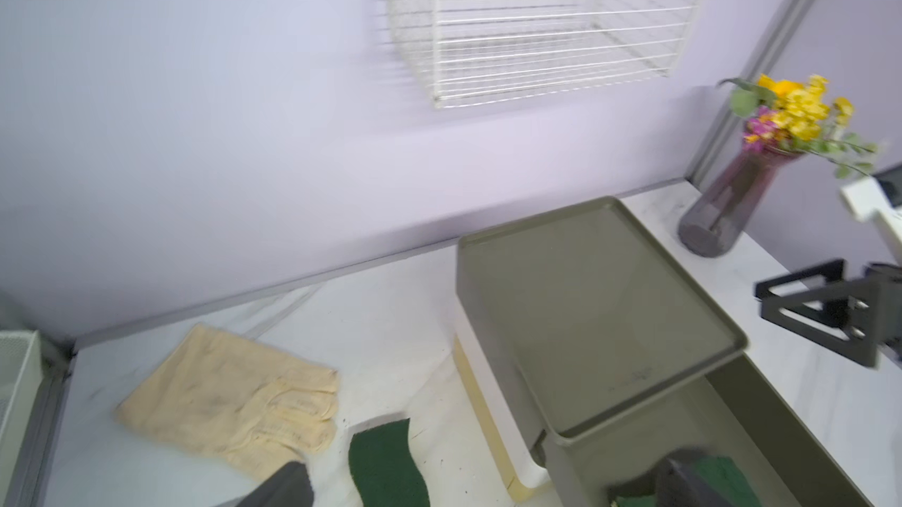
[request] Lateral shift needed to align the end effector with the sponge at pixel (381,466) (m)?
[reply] 0.118 left
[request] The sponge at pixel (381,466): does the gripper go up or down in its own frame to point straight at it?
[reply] down
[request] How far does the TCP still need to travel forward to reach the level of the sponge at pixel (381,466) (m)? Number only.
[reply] 0.205
